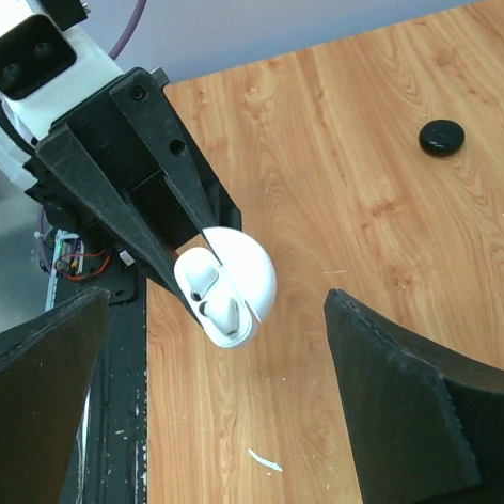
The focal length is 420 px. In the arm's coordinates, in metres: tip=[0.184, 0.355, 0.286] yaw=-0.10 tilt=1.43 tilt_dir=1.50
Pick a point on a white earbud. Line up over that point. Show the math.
White earbud: pixel (230, 295)
Going straight down, the gripper lands at: (229, 325)
Error right in the image ≈ 0.001 m
Error up in the image ≈ 0.011 m
Image right, in the arm's axes = (cos(yaw), sin(yaw)) = (cos(-0.10), sin(-0.10)) = (0.995, -0.100)
Image up, in the arm's axes = (-sin(yaw), cos(yaw)) = (0.100, 0.995)
Move = error right * image right + error up * image up = 0.001 * (0.995, -0.100) + 0.011 * (0.100, 0.995) = (0.002, 0.011) m
New position = tip + move = (0.184, 0.355) + (0.002, 0.011) = (0.186, 0.366) m
Distance to move = sqrt(0.002^2 + 0.011^2) = 0.011 m
Lined up to begin with (within 0.02 m)? 0.011 < 0.02, so yes
